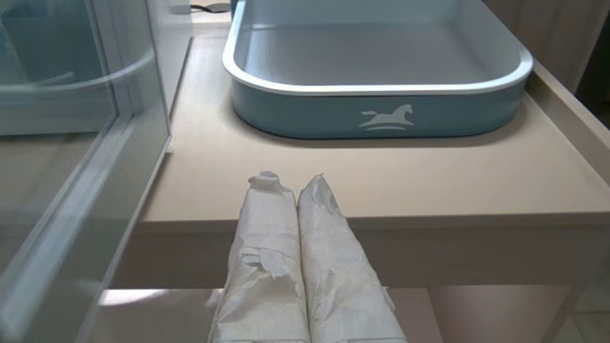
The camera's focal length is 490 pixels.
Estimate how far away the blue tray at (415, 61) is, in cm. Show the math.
Actual size ≈ 33.5 cm
Edge pixels: (225, 67), (532, 58)
Apparent size = √((532 - 225)² + (67 - 58)²) = 307 px
Distance = focal length × actual size / apparent size = 490 × 33.5 / 307 = 53.5 cm
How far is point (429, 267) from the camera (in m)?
0.489
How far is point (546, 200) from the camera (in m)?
0.450
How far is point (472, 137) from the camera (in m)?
0.527
